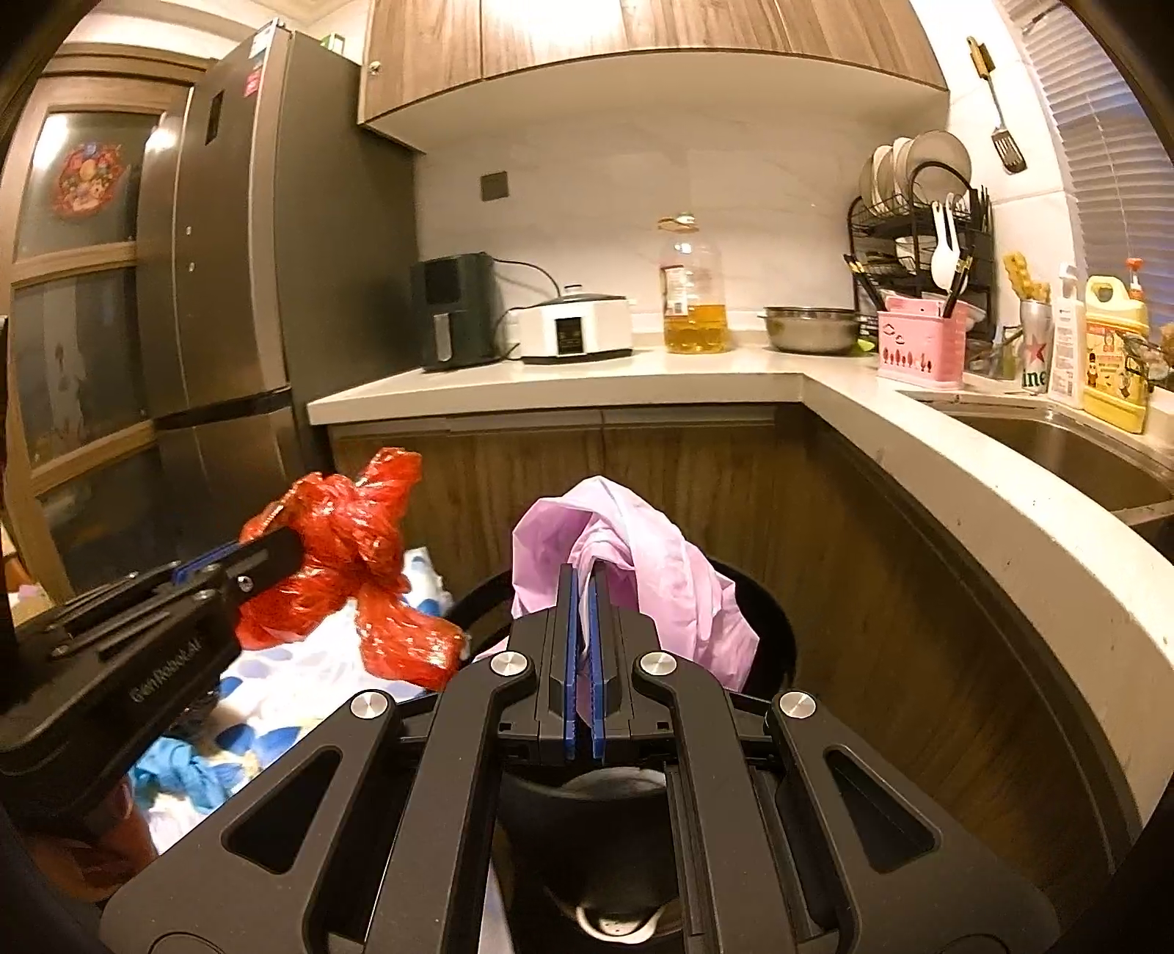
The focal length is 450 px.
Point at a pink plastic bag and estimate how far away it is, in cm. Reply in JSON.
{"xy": [660, 580], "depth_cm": 12.3}
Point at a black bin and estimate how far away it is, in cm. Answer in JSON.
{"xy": [770, 624], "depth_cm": 25.6}
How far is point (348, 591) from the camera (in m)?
0.152
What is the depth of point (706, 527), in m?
0.768
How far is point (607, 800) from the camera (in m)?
0.143
